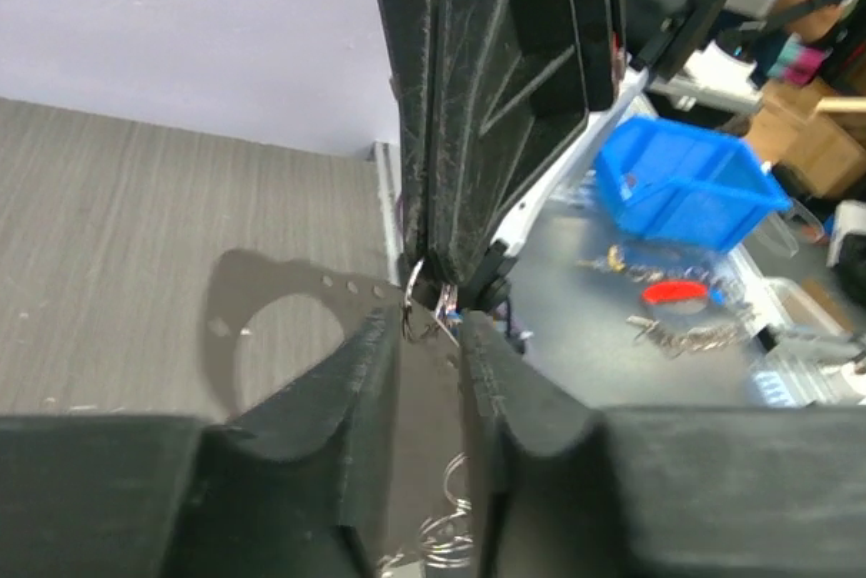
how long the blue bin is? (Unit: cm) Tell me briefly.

Looks like 27.2 cm.

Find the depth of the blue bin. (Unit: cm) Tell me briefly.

83.5 cm, roughly.

